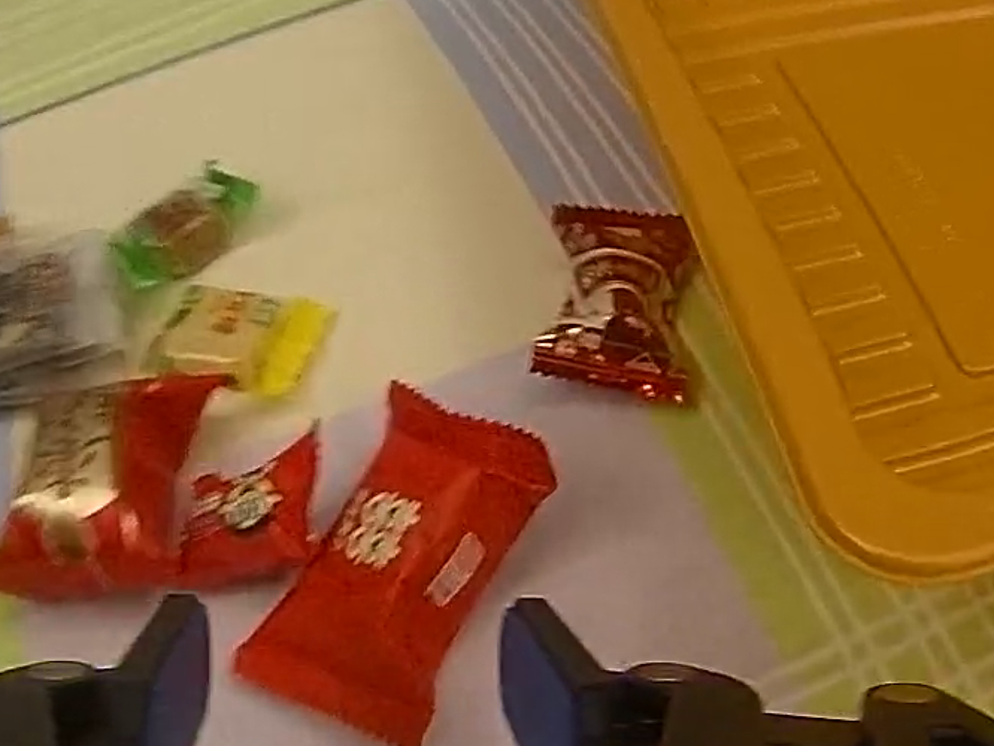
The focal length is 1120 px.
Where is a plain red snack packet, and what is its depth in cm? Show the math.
Location: (357, 640)
Endpoints: (322, 710), (474, 417)
Apparent span = sqrt((474 - 322)**2 + (710 - 417)**2) = 330 px
Real span ~ 6.2 cm
Distance from the camera = focal length * real span / apparent span = 1120 * 6.2 / 330 = 21.0 cm
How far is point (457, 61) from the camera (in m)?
0.341
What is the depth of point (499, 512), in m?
0.208
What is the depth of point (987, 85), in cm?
28.4
